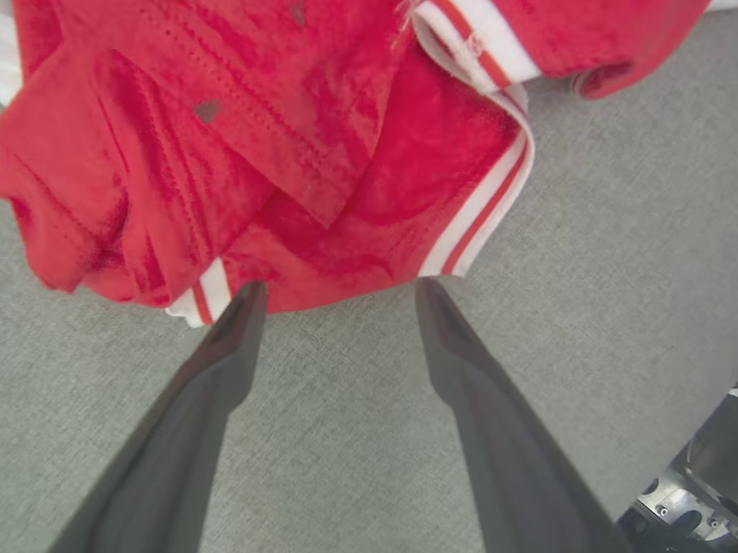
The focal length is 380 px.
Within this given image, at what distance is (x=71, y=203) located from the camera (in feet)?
0.362

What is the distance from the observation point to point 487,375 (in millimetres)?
73

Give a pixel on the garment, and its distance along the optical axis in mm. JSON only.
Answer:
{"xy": [297, 154], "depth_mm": 120}

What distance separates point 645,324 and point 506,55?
13.2cm

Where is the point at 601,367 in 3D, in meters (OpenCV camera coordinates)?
(0.100, 0.039, 0.164)

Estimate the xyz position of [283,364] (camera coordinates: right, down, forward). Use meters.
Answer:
(-0.034, 0.034, 0.147)

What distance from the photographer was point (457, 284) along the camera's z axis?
0.150m

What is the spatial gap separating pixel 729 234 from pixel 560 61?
0.132 meters

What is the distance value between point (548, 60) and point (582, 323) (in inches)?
4.23

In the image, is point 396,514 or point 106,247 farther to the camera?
point 396,514

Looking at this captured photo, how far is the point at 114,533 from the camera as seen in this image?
0.050 m

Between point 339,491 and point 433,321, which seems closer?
point 433,321

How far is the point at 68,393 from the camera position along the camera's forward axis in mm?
145

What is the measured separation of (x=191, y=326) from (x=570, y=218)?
6.16 inches

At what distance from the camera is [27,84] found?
4.07 inches

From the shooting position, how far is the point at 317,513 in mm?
156

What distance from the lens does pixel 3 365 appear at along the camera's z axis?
0.144 meters

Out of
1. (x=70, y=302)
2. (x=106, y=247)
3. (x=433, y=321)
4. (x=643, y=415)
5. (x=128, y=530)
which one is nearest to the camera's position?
(x=128, y=530)
